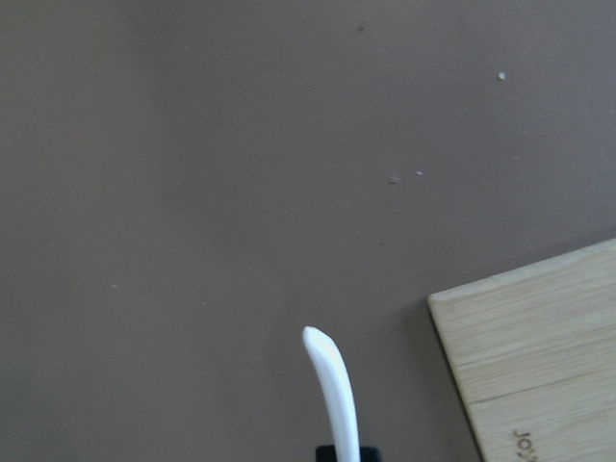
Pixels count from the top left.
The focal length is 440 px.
Prompt: How far is the point at x=171, y=22 from me, looking through this camera?
[a] 21 cm
[b] 29 cm
Response: [b] 29 cm

Prompt: the camera and the point at x=166, y=147 less than 10 cm apart?
[a] Yes
[b] No
Response: [b] No

Prompt: does the point at x=158, y=399 exceed 10 cm in distance from the camera
[a] No
[b] Yes
Response: [b] Yes

Prompt: Which one's nearer, the point at x=90, y=53 or the point at x=443, y=63?
[a] the point at x=90, y=53
[b] the point at x=443, y=63
Response: [b] the point at x=443, y=63

Prompt: Distance of the point at x=487, y=42 from the lens?
[a] 26 cm
[b] 16 cm
Response: [a] 26 cm

Prompt: Could you work out the distance between the point at x=487, y=42 and the point at x=397, y=346?
[a] 19 cm
[b] 37 cm
[c] 73 cm
Response: [a] 19 cm

Prompt: How far does the camera sit from the point at x=397, y=346?
[a] 28 cm
[b] 59 cm
Response: [a] 28 cm

